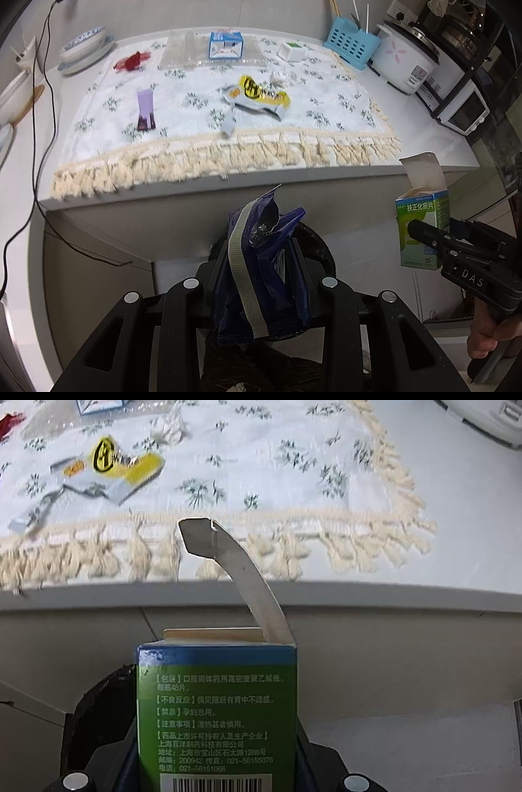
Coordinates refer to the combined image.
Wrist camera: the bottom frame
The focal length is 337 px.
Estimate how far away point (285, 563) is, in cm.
24.4
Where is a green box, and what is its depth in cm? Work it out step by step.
Position in the image: (215, 750)
Edge pixels: (136, 695), (297, 695)
Size in the image = 297 - 136 = 161 px
Real size ≈ 4.6 cm
Depth = focal length * real size / size in the image = 337 * 4.6 / 161 = 9.6 cm
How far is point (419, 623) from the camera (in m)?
0.327
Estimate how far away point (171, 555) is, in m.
0.249
